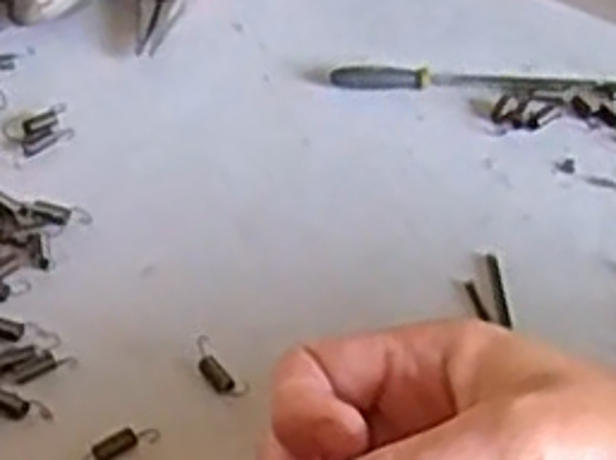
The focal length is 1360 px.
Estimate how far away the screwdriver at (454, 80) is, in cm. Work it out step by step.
Edge pixels: (325, 78), (608, 81)
True size across the view ~ 15.1 cm
Size in pixels = sqrt((608 - 325)**2 + (81 - 78)**2) = 283 px
Depth = focal length * true size / size in pixels = 1360 * 15.1 / 283 = 72.6 cm
